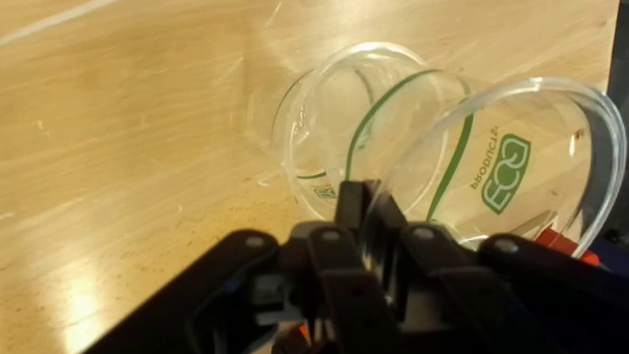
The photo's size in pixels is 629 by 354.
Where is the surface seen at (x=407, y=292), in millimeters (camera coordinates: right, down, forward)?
(23, 29, 123)

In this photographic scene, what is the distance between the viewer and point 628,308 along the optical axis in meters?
0.10

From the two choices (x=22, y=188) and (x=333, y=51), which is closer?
(x=22, y=188)

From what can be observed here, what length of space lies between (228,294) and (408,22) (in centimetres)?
30.7

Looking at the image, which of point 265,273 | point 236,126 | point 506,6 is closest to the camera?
point 265,273

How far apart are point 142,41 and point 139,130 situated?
2.09 inches

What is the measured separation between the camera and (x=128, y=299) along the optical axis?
1.076 feet

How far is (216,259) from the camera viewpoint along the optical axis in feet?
0.36

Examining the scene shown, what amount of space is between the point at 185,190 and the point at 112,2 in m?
0.12

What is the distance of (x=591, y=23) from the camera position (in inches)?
17.86

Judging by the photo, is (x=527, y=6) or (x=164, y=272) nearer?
(x=164, y=272)

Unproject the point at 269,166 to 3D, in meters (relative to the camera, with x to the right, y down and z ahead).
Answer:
(-0.033, -0.007, 0.342)

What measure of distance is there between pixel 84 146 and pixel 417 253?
235 mm

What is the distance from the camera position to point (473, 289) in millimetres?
98

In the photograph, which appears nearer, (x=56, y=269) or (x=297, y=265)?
(x=297, y=265)

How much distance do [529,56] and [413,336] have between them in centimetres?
40.0

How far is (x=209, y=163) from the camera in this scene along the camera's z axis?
0.32m

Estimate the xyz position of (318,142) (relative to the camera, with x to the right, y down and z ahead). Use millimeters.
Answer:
(2, -24, 341)

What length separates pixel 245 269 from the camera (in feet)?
0.35

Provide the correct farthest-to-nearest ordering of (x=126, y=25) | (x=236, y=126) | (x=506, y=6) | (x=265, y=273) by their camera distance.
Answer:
(x=506, y=6)
(x=236, y=126)
(x=126, y=25)
(x=265, y=273)

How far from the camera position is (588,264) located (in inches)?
4.64

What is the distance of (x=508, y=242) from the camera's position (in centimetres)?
12.4

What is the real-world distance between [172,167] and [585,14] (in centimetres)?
38.0
